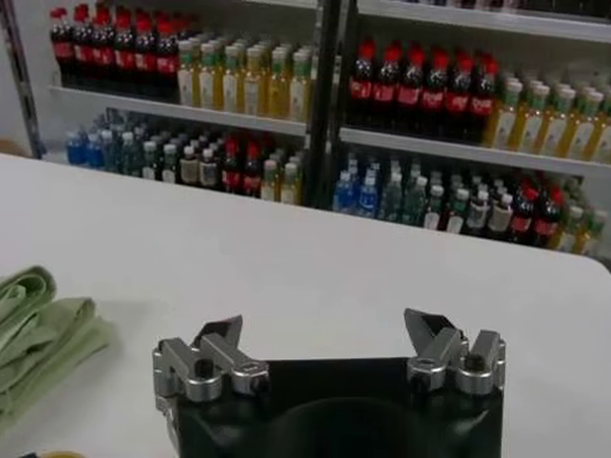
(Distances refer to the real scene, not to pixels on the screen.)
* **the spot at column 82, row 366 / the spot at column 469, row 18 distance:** 1.202m
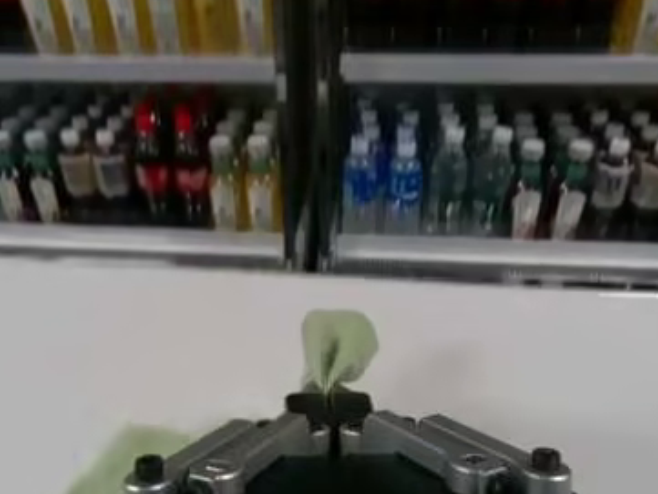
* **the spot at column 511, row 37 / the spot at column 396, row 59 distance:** 0.192m
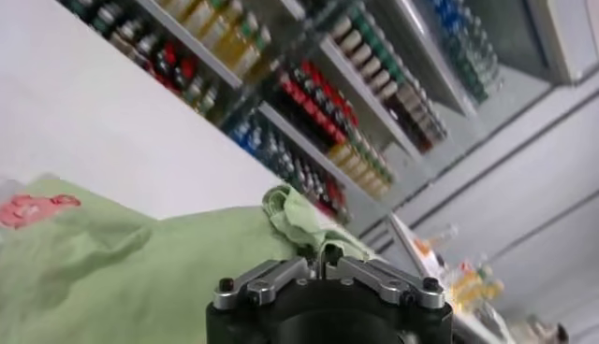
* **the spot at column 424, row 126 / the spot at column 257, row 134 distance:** 0.850m
